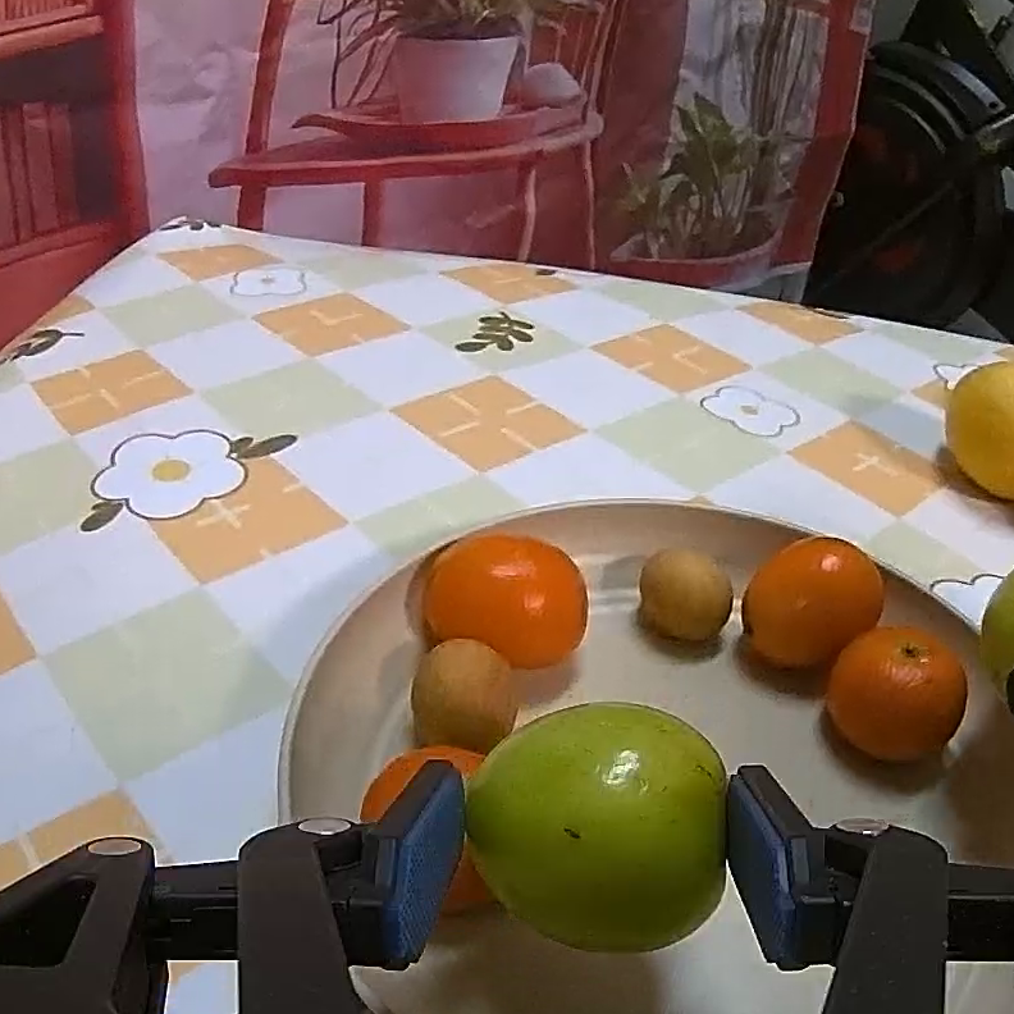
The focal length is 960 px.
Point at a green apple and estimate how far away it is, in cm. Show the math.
Pixel: (597, 804)
Edges: (594, 950), (597, 704)
Size in the image = √((597 - 594)² + (950 - 704)²) = 246 px
True size ≈ 3.9 cm
Distance from the camera = focal length · true size / size in the image = 960 · 3.9 / 246 = 15.2 cm
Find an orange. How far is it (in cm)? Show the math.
Pixel: (512, 597)
Edges: (427, 573), (585, 621)
Size in the image = √((585 - 427)² + (621 - 573)²) = 165 px
True size ≈ 4.3 cm
Distance from the camera = focal length · true size / size in the image = 960 · 4.3 / 165 = 25.0 cm
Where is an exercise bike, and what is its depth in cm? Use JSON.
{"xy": [925, 238], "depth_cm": 137.9}
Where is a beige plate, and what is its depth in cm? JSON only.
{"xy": [490, 983], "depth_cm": 18.4}
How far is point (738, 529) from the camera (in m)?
0.292
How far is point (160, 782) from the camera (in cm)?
21.7
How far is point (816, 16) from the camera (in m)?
1.114
